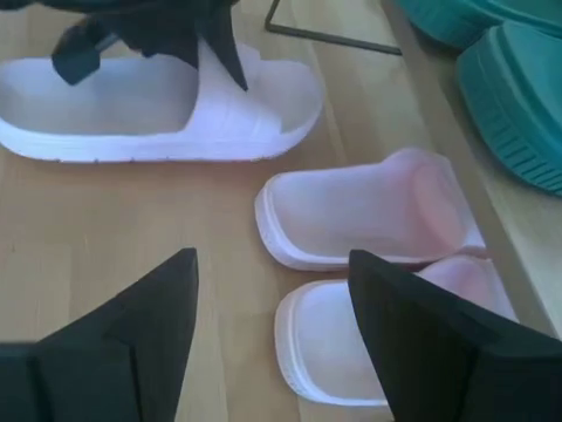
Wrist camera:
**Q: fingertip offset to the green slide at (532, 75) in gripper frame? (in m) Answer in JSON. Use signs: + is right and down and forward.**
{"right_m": 0.108, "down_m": -0.054, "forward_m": 0.063}

